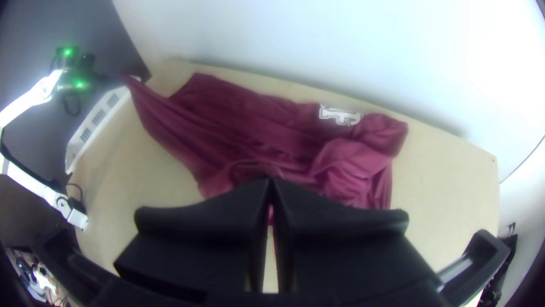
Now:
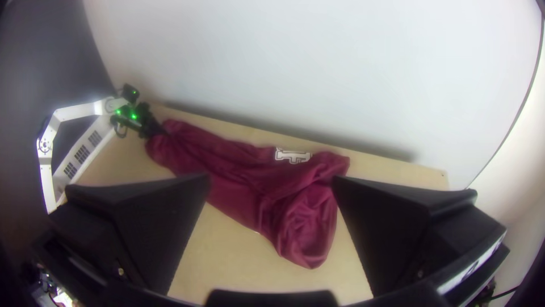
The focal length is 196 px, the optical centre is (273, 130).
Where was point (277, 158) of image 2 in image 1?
[321, 116]
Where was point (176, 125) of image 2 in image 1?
[200, 79]
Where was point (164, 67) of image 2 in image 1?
[188, 21]
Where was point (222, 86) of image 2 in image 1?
[254, 36]
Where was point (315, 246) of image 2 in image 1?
hidden
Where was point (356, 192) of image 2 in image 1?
on the gripper
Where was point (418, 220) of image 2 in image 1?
on the gripper
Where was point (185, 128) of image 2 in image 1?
[210, 82]
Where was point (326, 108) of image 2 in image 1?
[376, 65]
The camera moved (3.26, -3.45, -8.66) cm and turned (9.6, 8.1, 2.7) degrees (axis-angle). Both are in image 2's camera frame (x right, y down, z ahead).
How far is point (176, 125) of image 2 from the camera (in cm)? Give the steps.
In image 1: (200, 79)
Lens distortion: too large to triangulate
Depth by eye: about 62.7 cm
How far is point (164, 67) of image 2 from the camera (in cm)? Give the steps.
In image 1: (188, 21)
Lens distortion: too large to triangulate
Depth by eye: about 75.0 cm
